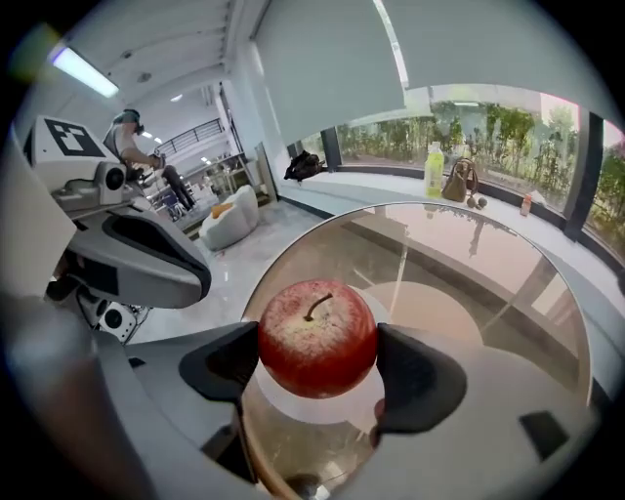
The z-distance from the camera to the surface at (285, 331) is 6.7 cm.
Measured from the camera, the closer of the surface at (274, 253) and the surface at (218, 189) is the surface at (274, 253).
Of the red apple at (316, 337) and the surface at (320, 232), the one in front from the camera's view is the red apple at (316, 337).
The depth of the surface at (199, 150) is 507.3 cm.
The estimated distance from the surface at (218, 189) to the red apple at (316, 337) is 508.1 cm.
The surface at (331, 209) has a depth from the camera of 128.0 cm.
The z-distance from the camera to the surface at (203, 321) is 82.3 cm.
